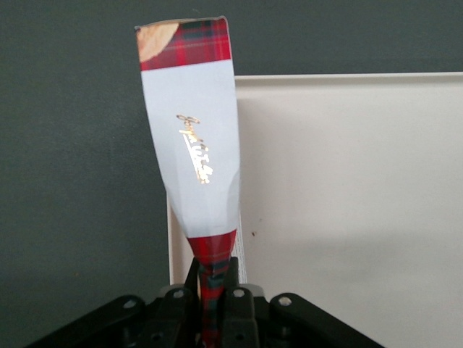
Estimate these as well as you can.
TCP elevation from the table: 7.9 centimetres.
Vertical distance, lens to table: 24.4 centimetres.
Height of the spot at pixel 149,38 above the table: 14.1 centimetres.
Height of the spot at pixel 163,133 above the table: 13.4 centimetres.
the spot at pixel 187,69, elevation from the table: 14.0 centimetres.
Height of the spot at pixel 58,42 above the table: 0.0 centimetres.
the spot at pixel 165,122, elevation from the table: 13.6 centimetres.
